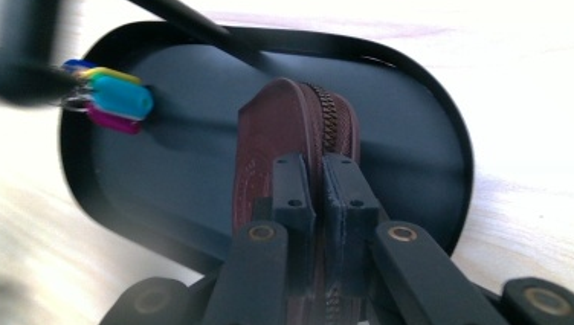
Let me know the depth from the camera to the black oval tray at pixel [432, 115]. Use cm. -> ~18.1 cm
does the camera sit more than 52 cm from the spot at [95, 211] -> no
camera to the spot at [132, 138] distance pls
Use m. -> ~0.271 m
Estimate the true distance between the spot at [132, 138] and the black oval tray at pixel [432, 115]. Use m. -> ~0.226 m
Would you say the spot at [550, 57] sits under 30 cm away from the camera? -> yes
